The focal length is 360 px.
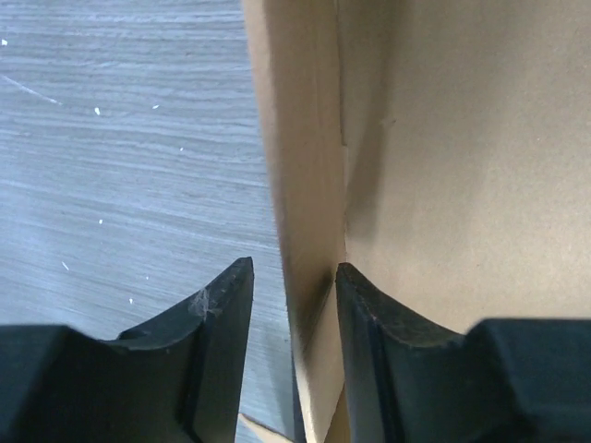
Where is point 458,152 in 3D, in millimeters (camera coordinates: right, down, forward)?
(59, -26, 132)

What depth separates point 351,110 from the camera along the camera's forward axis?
0.450 ft

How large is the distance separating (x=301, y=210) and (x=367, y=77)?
0.183 ft

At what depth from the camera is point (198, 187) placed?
18.2 centimetres

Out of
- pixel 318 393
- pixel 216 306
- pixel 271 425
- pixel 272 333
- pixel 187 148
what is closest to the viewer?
pixel 216 306

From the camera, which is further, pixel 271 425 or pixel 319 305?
pixel 271 425

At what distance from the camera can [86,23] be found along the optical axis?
0.512 feet

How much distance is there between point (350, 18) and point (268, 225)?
3.80 inches

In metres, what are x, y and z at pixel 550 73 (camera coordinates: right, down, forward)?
(0.079, -0.047, 0.111)

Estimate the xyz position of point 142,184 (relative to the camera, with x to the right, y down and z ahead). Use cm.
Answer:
(-8.3, -2.1, 19.4)

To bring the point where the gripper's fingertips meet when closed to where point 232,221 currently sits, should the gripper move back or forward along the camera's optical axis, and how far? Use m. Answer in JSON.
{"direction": "forward", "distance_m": 0.036}

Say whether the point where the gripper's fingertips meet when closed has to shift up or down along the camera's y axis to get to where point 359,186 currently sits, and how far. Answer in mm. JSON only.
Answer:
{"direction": "up", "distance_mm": 32}

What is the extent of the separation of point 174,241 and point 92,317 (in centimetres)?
13.9

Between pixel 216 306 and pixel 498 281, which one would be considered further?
pixel 498 281

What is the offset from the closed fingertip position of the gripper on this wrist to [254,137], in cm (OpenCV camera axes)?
(-1.6, -5.4, 0.7)

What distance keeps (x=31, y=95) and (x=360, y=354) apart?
0.210m

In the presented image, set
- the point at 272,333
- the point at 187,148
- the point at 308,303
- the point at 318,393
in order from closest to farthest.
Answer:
the point at 308,303
the point at 318,393
the point at 187,148
the point at 272,333

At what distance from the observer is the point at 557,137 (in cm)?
11.9

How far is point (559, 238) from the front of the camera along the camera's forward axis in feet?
0.442

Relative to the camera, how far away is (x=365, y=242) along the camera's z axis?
16.5 centimetres

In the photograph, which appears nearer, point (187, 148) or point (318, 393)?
point (318, 393)

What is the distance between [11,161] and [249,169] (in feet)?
0.544

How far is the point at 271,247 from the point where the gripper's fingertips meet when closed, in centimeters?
3.8

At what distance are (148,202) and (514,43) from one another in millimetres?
179

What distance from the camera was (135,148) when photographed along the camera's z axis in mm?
183

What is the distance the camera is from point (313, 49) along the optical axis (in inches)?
4.34

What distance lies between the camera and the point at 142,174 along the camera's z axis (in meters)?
0.190
